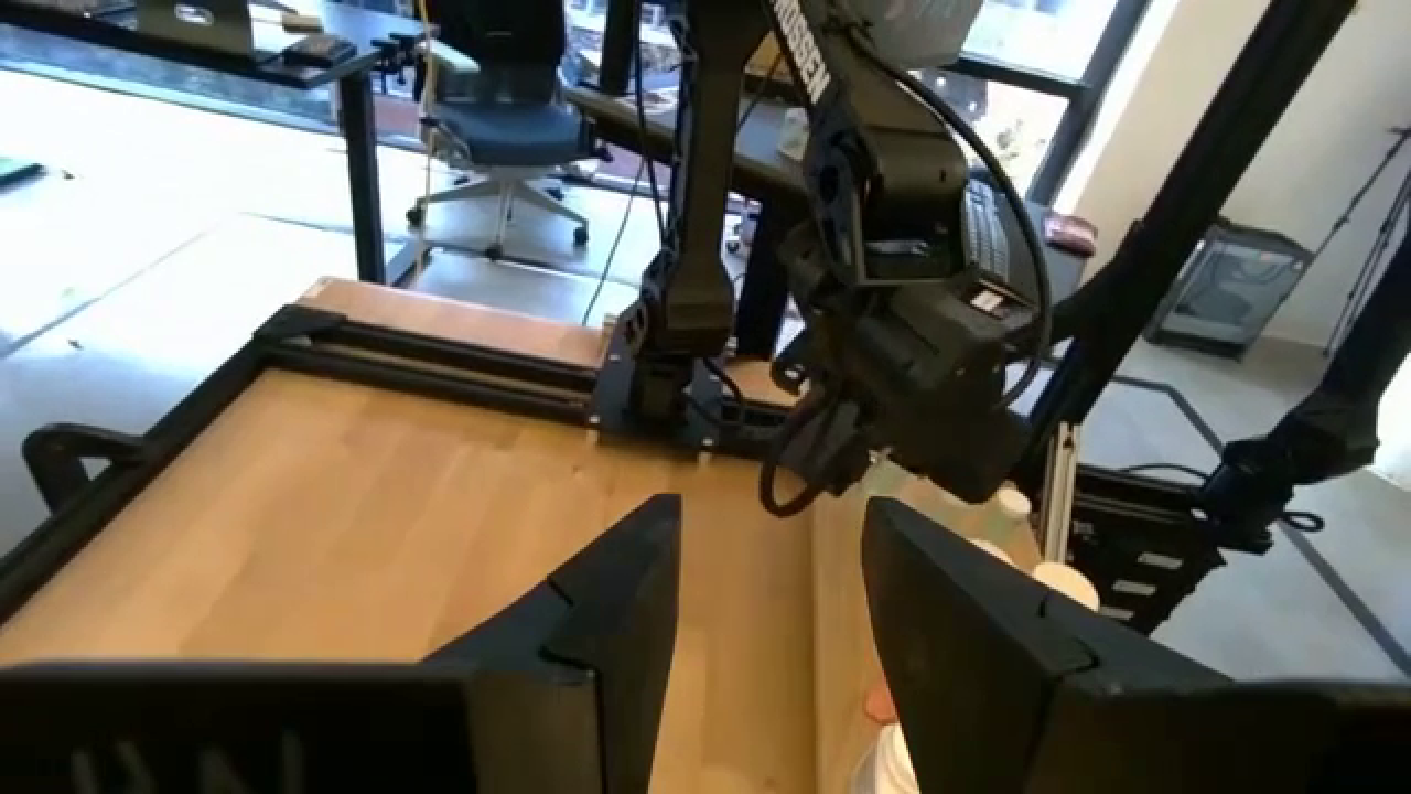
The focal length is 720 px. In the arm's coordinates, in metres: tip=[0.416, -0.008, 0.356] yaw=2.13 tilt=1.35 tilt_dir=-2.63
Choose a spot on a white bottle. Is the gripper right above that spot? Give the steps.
White bottle: at (889, 757)
Where the gripper would land: below the picture
Offset right in the picture ~ 0.128 m
Offset up in the picture ~ 0.116 m
Picture right, in the arm's axes = (cos(yaw), sin(yaw)) = (cos(2.13), sin(2.13)) = (-0.531, 0.848)
Picture up, in the arm's axes = (-sin(yaw), cos(yaw)) = (-0.848, -0.531)
Move = offset right * picture right + offset up * picture up = 0.128 * (-0.531, 0.848) + 0.116 * (-0.848, -0.531) = (-0.166, 0.047) m
Target = tip + move = (0.416, -0.008) + (-0.166, 0.047) = (0.250, 0.039) m
Distance to move = sqrt((-0.166)**2 + 0.047**2) = 0.173 m
Lined up (within 0.02 m)? 0.173 >= 0.02, so no
